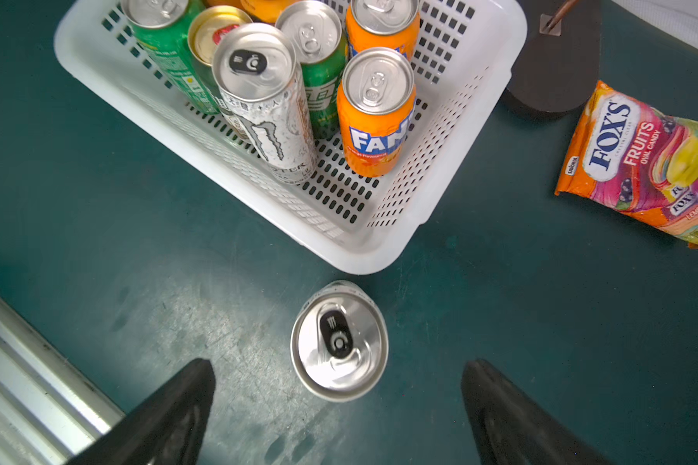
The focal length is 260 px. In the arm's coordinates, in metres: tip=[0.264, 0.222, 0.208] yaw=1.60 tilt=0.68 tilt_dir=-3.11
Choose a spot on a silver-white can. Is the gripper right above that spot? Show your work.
Silver-white can: pixel (339, 331)
Where the gripper would land: (334, 347)
Offset right in the image ≈ 0.003 m
Offset up in the image ≈ 0.007 m
Image right, in the arm's axes = (cos(yaw), sin(yaw)) = (cos(1.60), sin(1.60)) = (-0.029, 1.000)
Image up, in the arm's axes = (-sin(yaw), cos(yaw)) = (-1.000, -0.029)
Move = offset right · image right + offset up · image up = 0.003 · (-0.029, 1.000) + 0.007 · (-1.000, -0.029) = (-0.007, 0.003) m
Target = tip + move = (0.264, 0.222) + (-0.007, 0.003) = (0.257, 0.225) m
Length of the move = √((-0.007)² + 0.003²) = 0.008 m
Lined up (within 0.02 m)? 0.008 < 0.02, so yes
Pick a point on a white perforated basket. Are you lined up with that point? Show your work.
White perforated basket: pixel (353, 217)
Where the gripper would land: (334, 347)
Offset right in the image ≈ 0.021 m
Offset up in the image ≈ 0.107 m
Image right, in the arm's axes = (cos(yaw), sin(yaw)) = (cos(1.60), sin(1.60)) = (-0.029, 1.000)
Image up, in the arm's axes = (-sin(yaw), cos(yaw)) = (-1.000, -0.029)
Move = offset right · image right + offset up · image up = 0.021 · (-0.029, 1.000) + 0.107 · (-1.000, -0.029) = (-0.108, 0.018) m
Target = tip + move = (0.264, 0.222) + (-0.108, 0.018) = (0.156, 0.240) m
Length of the move = √((-0.108)² + 0.018²) = 0.109 m
Lined up (within 0.02 m)? 0.109 ≥ 0.02, so no
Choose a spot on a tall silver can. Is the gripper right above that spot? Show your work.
Tall silver can: pixel (257, 71)
Where the gripper would land: (334, 347)
Offset right in the image ≈ -0.050 m
Offset up in the image ≈ 0.157 m
Image right, in the arm's axes = (cos(yaw), sin(yaw)) = (cos(1.60), sin(1.60)) = (-0.029, 1.000)
Image up, in the arm's axes = (-sin(yaw), cos(yaw)) = (-1.000, -0.029)
Move = offset right · image right + offset up · image up = -0.050 · (-0.029, 1.000) + 0.157 · (-1.000, -0.029) = (-0.156, -0.055) m
Target = tip + move = (0.264, 0.222) + (-0.156, -0.055) = (0.108, 0.167) m
Length of the move = √((-0.156)² + (-0.055)²) = 0.165 m
Lined up (within 0.02 m)? 0.165 ≥ 0.02, so no
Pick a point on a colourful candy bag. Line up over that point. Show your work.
Colourful candy bag: pixel (632, 155)
Where the gripper would land: (334, 347)
Offset right in the image ≈ 0.326 m
Offset up in the image ≈ 0.164 m
Image right, in the arm's axes = (cos(yaw), sin(yaw)) = (cos(1.60), sin(1.60)) = (-0.029, 1.000)
Image up, in the arm's axes = (-sin(yaw), cos(yaw)) = (-1.000, -0.029)
Move = offset right · image right + offset up · image up = 0.326 · (-0.029, 1.000) + 0.164 · (-1.000, -0.029) = (-0.173, 0.321) m
Target = tip + move = (0.264, 0.222) + (-0.173, 0.321) = (0.091, 0.543) m
Length of the move = √((-0.173)² + 0.321²) = 0.365 m
Lined up before moving (within 0.02 m)? 0.365 ≥ 0.02, so no
